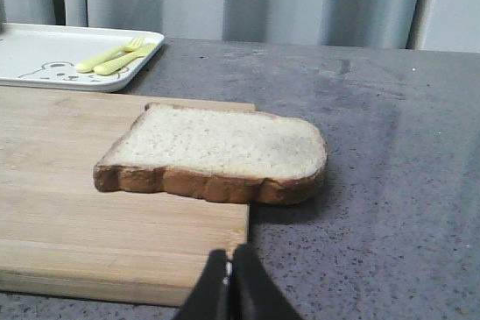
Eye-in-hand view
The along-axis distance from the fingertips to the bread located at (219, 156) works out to 15 cm.
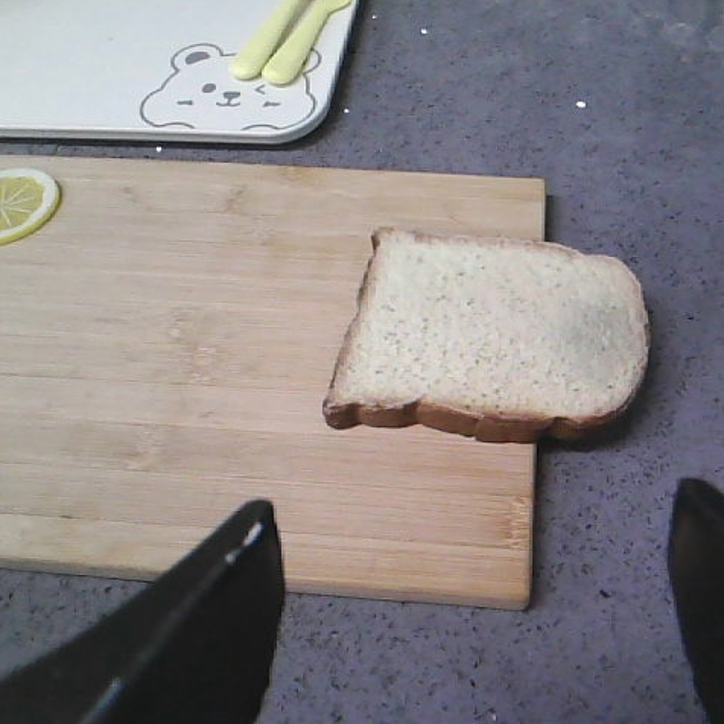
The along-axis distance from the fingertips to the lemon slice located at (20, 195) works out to 32 cm.
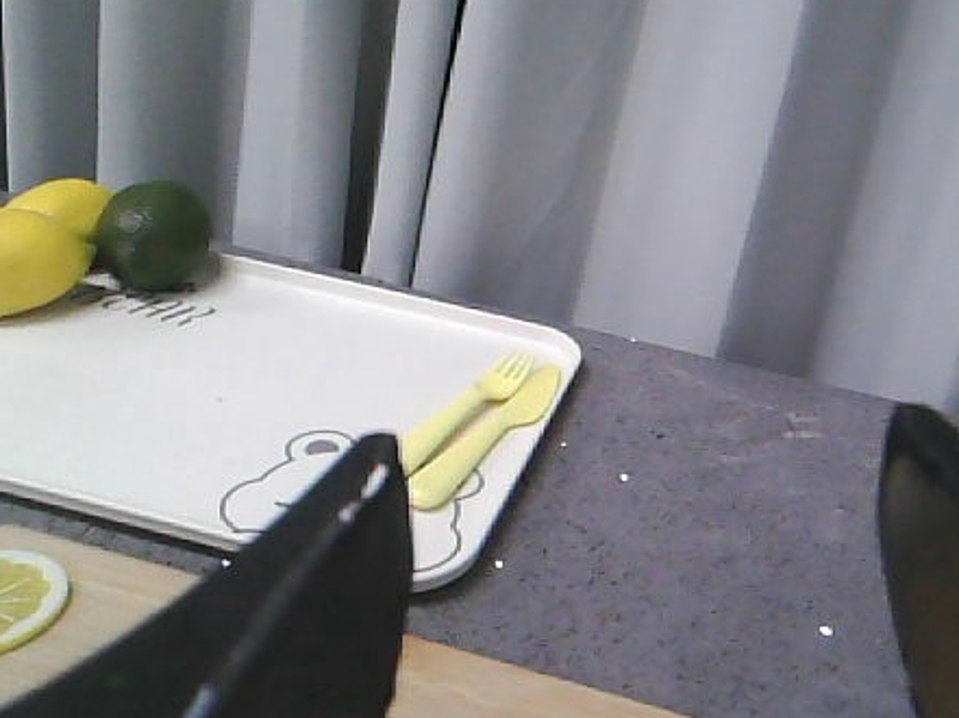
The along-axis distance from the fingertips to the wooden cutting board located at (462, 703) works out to 21 cm.
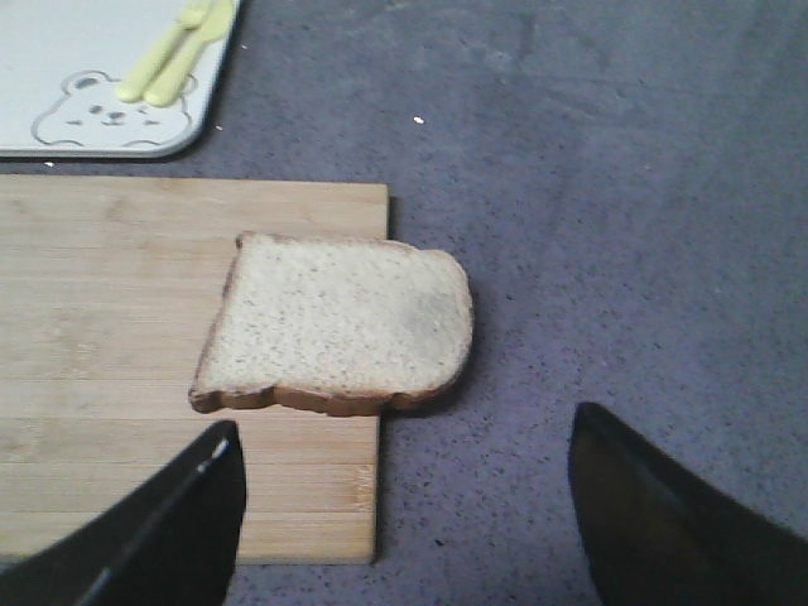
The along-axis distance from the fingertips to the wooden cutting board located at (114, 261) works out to 25 cm.
